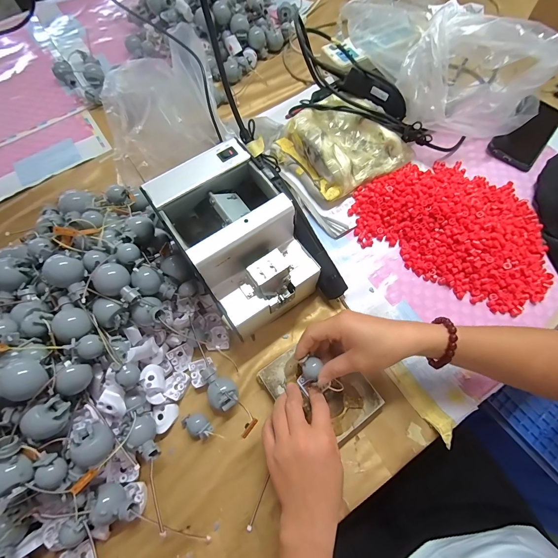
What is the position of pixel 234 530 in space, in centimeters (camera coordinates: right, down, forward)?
(-5.0, 28.0, 34.0)

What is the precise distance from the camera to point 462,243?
441 mm

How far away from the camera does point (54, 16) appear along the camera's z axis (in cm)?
81.6

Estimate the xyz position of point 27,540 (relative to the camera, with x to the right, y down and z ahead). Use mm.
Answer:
(-264, 275, 321)

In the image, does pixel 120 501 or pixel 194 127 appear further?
pixel 194 127

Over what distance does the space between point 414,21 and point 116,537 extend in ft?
2.703

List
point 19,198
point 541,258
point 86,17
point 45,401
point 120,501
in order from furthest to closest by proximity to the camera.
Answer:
point 86,17
point 19,198
point 541,258
point 120,501
point 45,401

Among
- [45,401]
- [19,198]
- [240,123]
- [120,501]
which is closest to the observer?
[45,401]

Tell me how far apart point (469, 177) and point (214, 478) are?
0.598 m

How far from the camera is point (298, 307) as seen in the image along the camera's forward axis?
43.1 centimetres

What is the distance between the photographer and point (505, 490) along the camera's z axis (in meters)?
0.442

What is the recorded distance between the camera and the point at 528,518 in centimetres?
41.8

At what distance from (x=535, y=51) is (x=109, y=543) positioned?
35.07 inches

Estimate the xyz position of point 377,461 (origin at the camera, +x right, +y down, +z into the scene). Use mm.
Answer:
(116, 215, 361)

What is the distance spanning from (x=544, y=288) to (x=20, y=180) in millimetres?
890

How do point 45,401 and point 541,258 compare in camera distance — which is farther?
point 541,258

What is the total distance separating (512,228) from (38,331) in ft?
2.082

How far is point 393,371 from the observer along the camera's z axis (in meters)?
0.395

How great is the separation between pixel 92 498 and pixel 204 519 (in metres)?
0.121

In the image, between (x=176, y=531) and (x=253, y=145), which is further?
(x=253, y=145)

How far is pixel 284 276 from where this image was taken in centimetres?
35.4

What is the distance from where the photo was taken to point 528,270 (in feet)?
1.448

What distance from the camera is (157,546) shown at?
0.338 m
